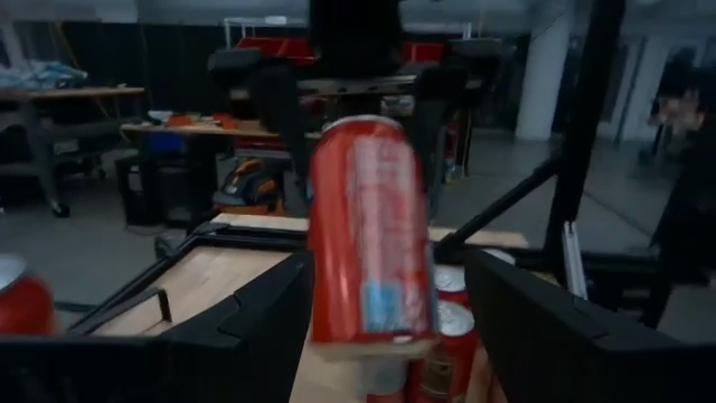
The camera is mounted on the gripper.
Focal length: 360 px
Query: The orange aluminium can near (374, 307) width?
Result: The physical width of the orange aluminium can near (374, 307) comes out to 2.4 inches.
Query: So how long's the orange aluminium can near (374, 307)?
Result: Along its longest axis, the orange aluminium can near (374, 307) measures 4.6 inches.
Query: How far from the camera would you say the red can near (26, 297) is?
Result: Along the camera's viewing axis, the red can near (26, 297) is 6.0 inches out.
